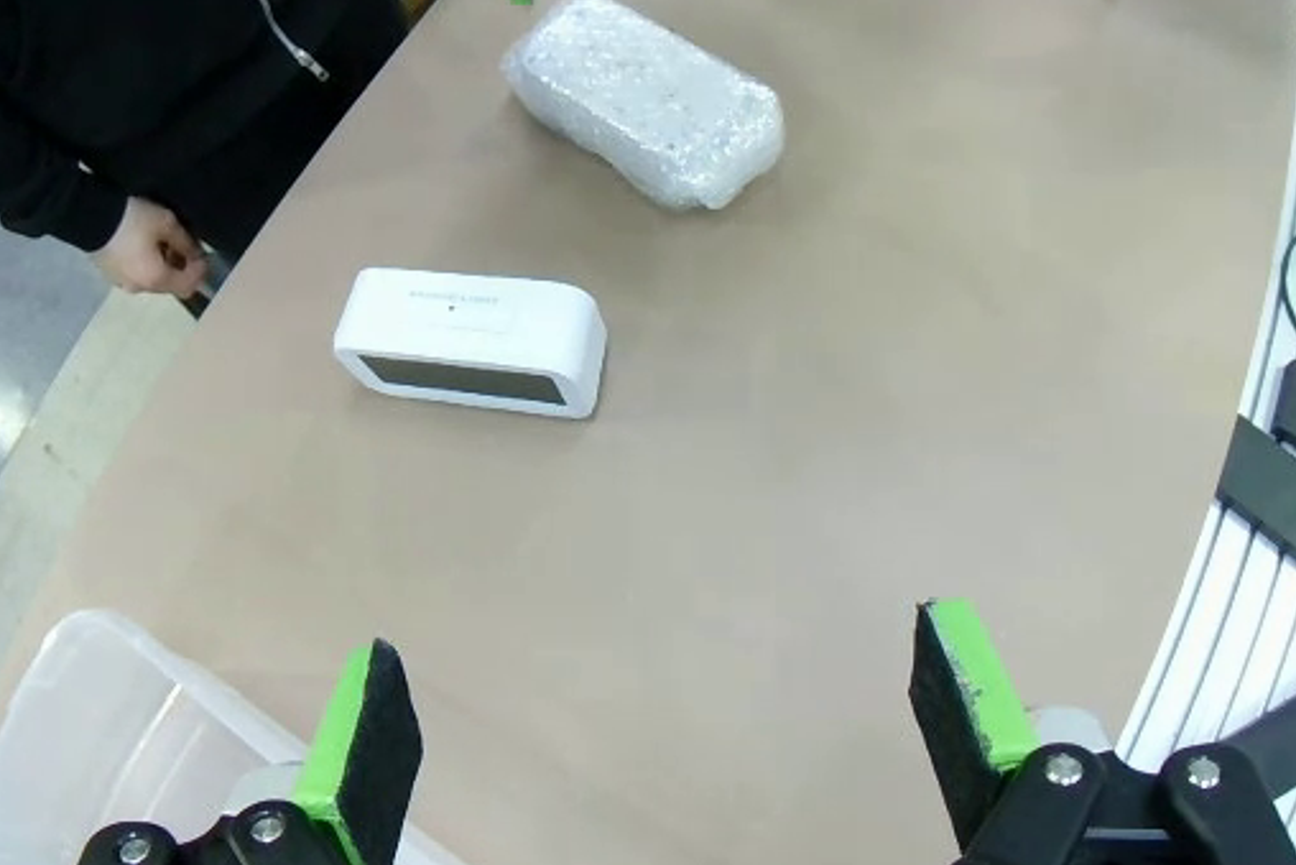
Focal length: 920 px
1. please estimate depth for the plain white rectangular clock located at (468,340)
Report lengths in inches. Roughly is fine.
Its depth is about 18 in.
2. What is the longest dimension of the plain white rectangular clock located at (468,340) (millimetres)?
I'd put the plain white rectangular clock located at (468,340) at 138 mm.
